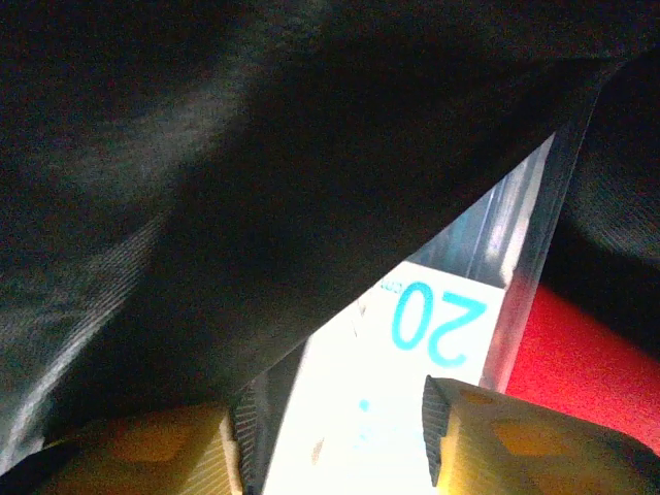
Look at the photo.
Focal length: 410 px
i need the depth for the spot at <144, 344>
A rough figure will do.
3 inches
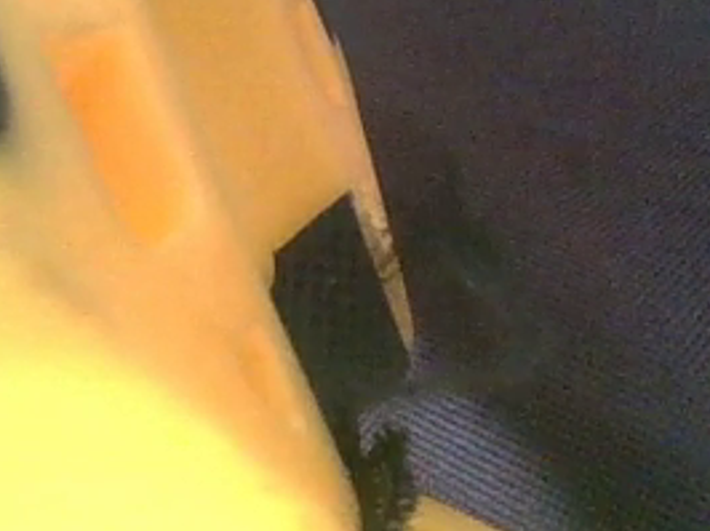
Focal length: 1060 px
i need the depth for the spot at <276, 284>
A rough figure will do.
3 inches
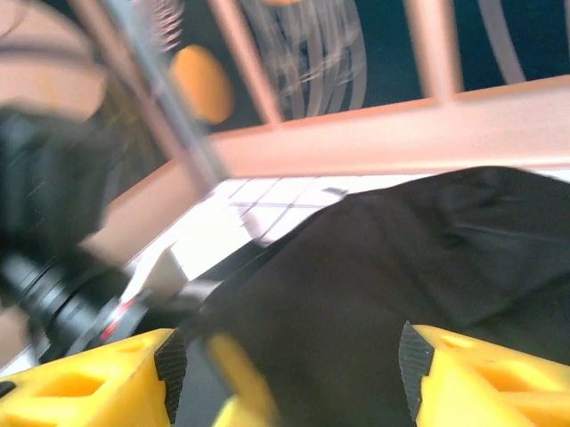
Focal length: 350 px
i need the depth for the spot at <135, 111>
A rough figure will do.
32 inches
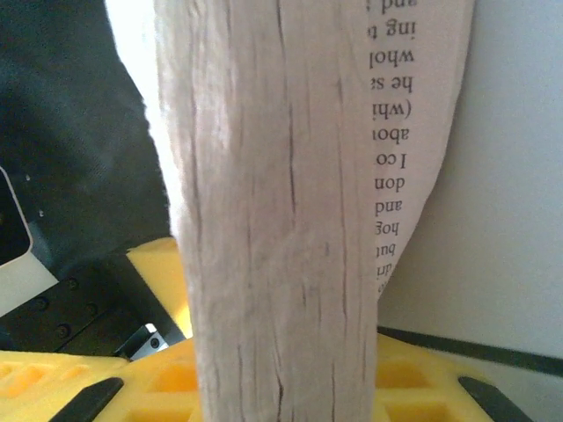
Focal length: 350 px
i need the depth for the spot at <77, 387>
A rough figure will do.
3 inches
